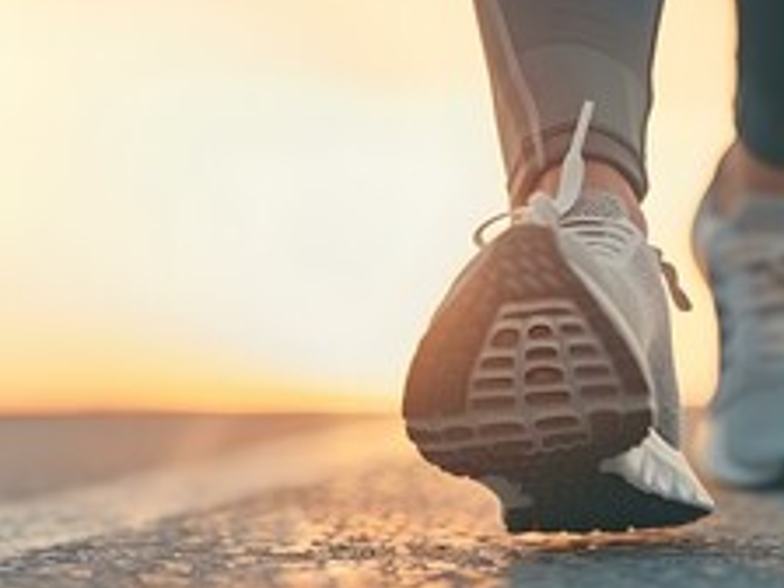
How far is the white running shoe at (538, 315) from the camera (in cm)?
203.7
